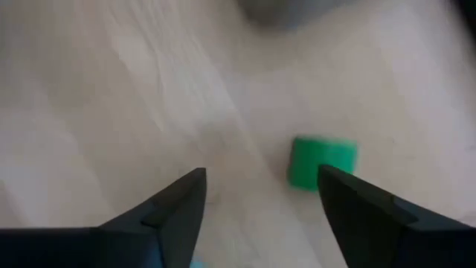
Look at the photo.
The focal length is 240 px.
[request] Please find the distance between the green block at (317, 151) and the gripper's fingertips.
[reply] 1.8 inches
